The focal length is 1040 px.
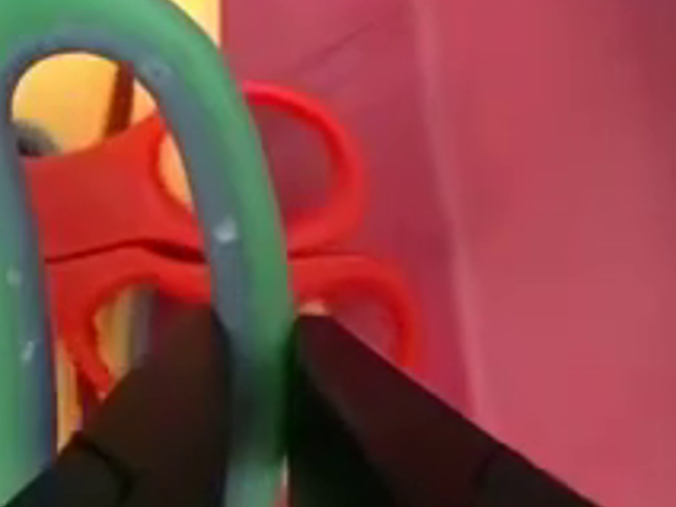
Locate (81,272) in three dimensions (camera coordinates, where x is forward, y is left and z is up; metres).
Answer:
(0.144, 0.037, -0.003)

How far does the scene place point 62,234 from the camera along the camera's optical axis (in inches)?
5.68

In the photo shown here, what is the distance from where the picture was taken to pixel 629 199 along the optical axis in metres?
0.196

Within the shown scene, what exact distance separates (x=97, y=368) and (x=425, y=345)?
0.063 m

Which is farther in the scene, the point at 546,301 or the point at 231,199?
the point at 546,301

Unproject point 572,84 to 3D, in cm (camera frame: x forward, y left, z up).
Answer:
(19.2, -4.1, 3.0)

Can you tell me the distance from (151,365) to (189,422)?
0.040 feet

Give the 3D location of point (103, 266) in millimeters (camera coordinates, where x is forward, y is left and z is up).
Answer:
(144, 33, -2)

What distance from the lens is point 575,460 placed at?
0.193 meters

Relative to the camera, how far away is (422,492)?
7.0 cm

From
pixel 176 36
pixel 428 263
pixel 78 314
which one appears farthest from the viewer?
pixel 428 263

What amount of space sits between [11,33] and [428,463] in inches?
2.32

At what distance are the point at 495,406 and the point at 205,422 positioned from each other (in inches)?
4.59

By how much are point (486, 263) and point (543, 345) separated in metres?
0.018

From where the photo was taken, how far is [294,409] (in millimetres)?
92

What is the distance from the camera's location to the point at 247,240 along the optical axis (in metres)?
0.103

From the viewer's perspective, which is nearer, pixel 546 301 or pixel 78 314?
pixel 78 314

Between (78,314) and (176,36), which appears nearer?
(176,36)

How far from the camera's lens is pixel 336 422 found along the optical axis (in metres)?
0.081

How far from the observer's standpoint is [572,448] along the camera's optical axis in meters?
0.193

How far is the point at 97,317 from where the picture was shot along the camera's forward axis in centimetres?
14.6

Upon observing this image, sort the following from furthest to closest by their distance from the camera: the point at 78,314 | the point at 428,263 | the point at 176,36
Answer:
the point at 428,263 > the point at 78,314 > the point at 176,36

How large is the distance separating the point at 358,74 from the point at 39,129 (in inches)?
2.26
